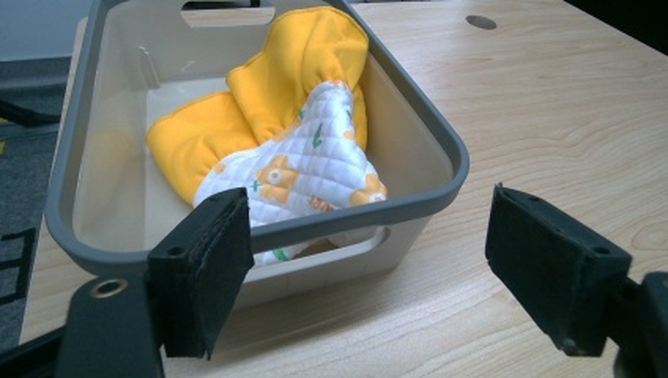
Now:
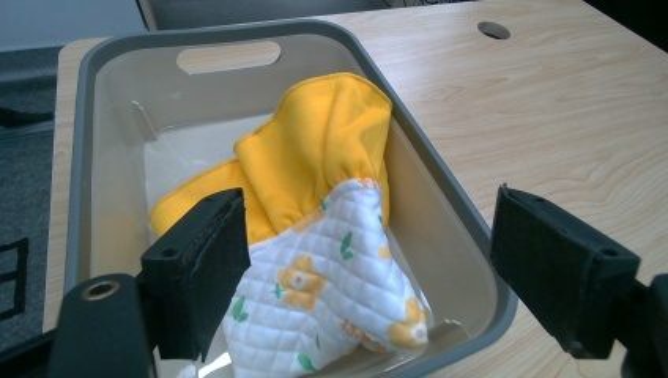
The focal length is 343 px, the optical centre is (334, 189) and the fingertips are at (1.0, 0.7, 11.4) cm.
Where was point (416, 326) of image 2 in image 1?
[375, 195]
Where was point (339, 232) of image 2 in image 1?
[312, 129]
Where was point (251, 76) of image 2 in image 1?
[248, 34]
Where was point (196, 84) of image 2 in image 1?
[197, 37]
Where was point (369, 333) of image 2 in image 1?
[333, 203]
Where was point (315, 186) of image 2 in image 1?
[295, 98]
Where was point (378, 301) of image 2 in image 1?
[342, 173]
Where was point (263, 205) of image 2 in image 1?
[249, 122]
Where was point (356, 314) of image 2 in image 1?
[322, 188]
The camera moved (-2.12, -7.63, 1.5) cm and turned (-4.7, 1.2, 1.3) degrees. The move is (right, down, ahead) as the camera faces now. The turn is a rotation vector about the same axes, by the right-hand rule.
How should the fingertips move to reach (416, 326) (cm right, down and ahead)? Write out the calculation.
In image 1: (375, 195)
Lens distortion: small
Corrected for the turn = (375, 195) rotated by (4.7, -1.2, -1.3) degrees = (368, 166)
Disparity in y = 166 - 326 = -160 px
Pixels from centre = 166 - 189 = -23 px
Depth = (focal length × move down - pixels from centre × move ahead) / disparity = (343 × (-7.63) - (-23) × 1.5) / (-160) = (-2617.09 - (-34.5)) / (-160) = -2582.59 / (-160) = 16.1 cm
Right of the camera = (x - centre x) × depth / focal length = (416 - 334) × 16.1 / 343 = 3.8 cm
Down from the camera = (y - centre y) × depth / focal length = (326 - 189) × 16.1 / 343 = 6.4 cm
Offset = (right, down, depth) - fingertips = (3.8, 6.4, 16.1) - (1.0, 0.7, 11.4) = (2.8, 5.7, 4.7) cm
If I closed now, would that point be between the fingertips? no
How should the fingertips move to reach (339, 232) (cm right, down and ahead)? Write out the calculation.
In image 1: (312, 129)
Lens distortion: small
Corrected for the turn = (312, 129) rotated by (4.7, -1.2, -1.3) degrees = (303, 100)
Disparity in y = 100 - 232 = -132 px
Pixels from centre = 100 - 189 = -89 px
Depth = (focal length × move down - pixels from centre × move ahead) / disparity = (343 × (-7.63) - (-89) × 1.5) / (-132) = (-2617.09 - (-133.5)) / (-132) = -2483.59 / (-132) = 18.8 cm
Right of the camera = (x - centre x) × depth / focal length = (339 - 334) × 18.8 / 343 = 0.3 cm
Down from the camera = (y - centre y) × depth / focal length = (232 - 189) × 18.8 / 343 = 2.4 cm
Offset = (right, down, depth) - fingertips = (0.3, 2.4, 18.8) - (1.0, 0.7, 11.4) = (-0.7, 1.7, 7.4) cm
If I closed now, would that point be between the fingertips? no
